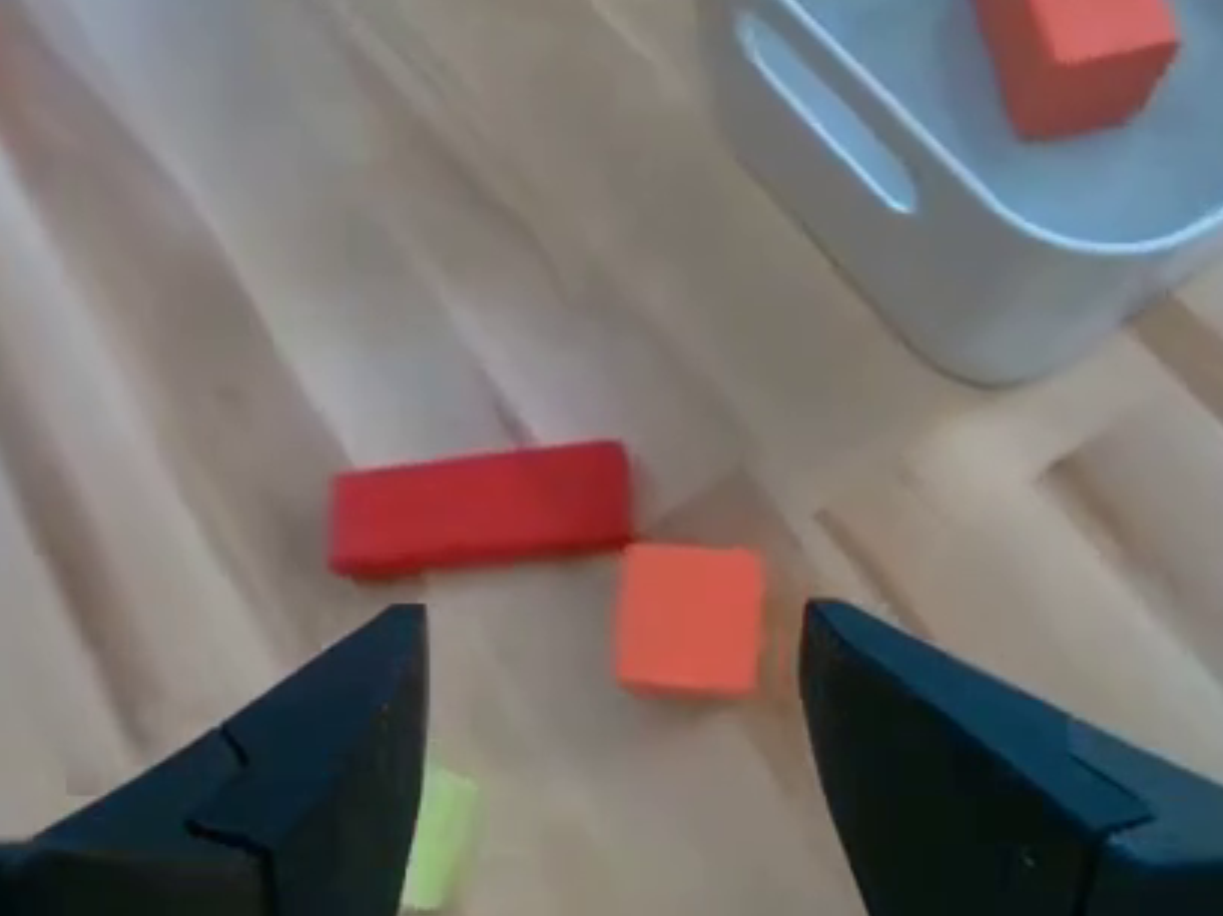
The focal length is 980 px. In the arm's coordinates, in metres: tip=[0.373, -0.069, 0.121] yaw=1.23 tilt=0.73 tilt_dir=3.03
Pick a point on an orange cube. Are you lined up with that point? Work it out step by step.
Orange cube: pixel (689, 620)
Spot straight below the gripper: (690, 739)
Error right in the image ≈ 0.003 m
Error up in the image ≈ 0.021 m
Image right, in the arm's axes = (cos(yaw), sin(yaw)) = (cos(1.23), sin(1.23)) = (0.334, 0.942)
Image up, in the arm's axes = (-sin(yaw), cos(yaw)) = (-0.942, 0.334)
Move = error right · image right + error up · image up = 0.003 · (0.334, 0.942) + 0.021 · (-0.942, 0.334) = (-0.019, 0.010) m
New position = tip + move = (0.373, -0.069) + (-0.019, 0.010) = (0.354, -0.059) m
Length of the move = √((-0.019)² + 0.010²) = 0.021 m
Lined up (within 0.02 m)? 0.021 ≥ 0.02, so no
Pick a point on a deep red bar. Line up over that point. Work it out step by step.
Deep red bar: pixel (476, 509)
Spot straight below the gripper: (690, 739)
Error right in the image ≈ -0.048 m
Error up in the image ≈ 0.054 m
Image right, in the arm's axes = (cos(yaw), sin(yaw)) = (cos(1.23), sin(1.23)) = (0.334, 0.942)
Image up, in the arm's axes = (-sin(yaw), cos(yaw)) = (-0.942, 0.334)
Move = error right · image right + error up · image up = -0.048 · (0.334, 0.942) + 0.054 · (-0.942, 0.334) = (-0.067, -0.027) m
New position = tip + move = (0.373, -0.069) + (-0.067, -0.027) = (0.306, -0.096) m
Length of the move = √((-0.067)² + (-0.027)²) = 0.072 m
Lined up already (within 0.02 m)? 0.072 ≥ 0.02, so no
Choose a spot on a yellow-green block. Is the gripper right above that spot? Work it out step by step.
Yellow-green block: pixel (440, 830)
Spot straight below the gripper: (690, 739)
Error right in the image ≈ -0.057 m
Error up in the image ≈ -0.020 m
Image right, in the arm's axes = (cos(yaw), sin(yaw)) = (cos(1.23), sin(1.23)) = (0.334, 0.942)
Image up, in the arm's axes = (-sin(yaw), cos(yaw)) = (-0.942, 0.334)
Move = error right · image right + error up · image up = -0.057 · (0.334, 0.942) + (-0.020) · (-0.942, 0.334) = (0.000, -0.060) m
New position = tip + move = (0.373, -0.069) + (0.000, -0.060) = (0.373, -0.129) m
Length of the move = √(0.000² + (-0.060)²) = 0.060 m
Lined up (within 0.02 m)? 0.060 ≥ 0.02, so no
